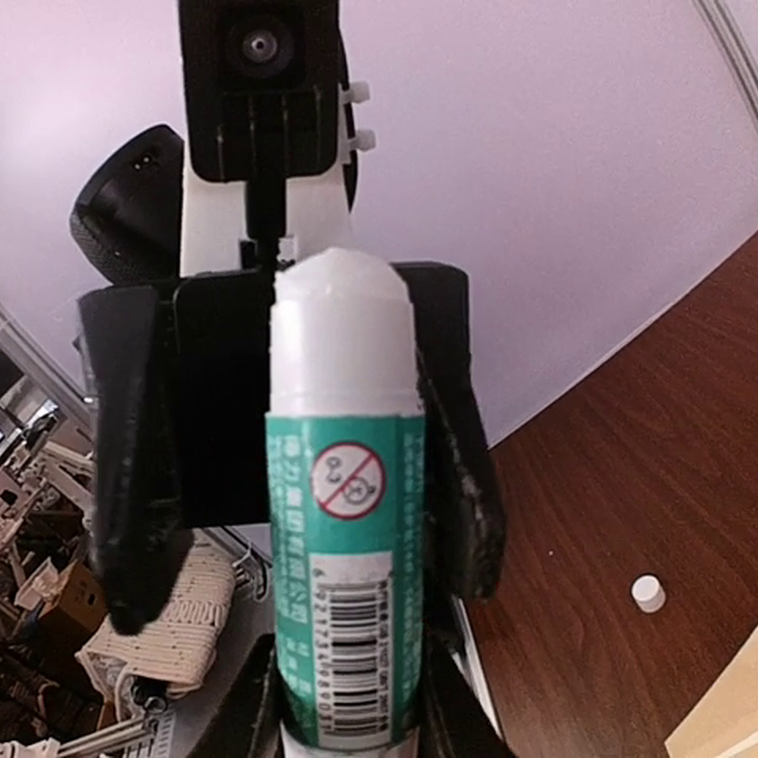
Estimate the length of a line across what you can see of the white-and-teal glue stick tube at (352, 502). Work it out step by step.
Real span ~ 2.1 cm
Edge pixels: (272, 502), (422, 502)
Span in pixels = 422 - 272 = 150 px
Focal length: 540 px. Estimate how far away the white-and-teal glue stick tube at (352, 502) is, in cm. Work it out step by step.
Depth = focal length * real span / span in pixels = 540 * 2.1 / 150 = 7.6 cm
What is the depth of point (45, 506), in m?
3.499
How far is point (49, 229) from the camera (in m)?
0.572
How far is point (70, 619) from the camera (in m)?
2.392
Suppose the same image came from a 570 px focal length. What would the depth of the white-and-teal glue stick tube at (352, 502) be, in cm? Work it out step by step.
Depth = focal length * real span / span in pixels = 570 * 2.1 / 150 = 8.0 cm
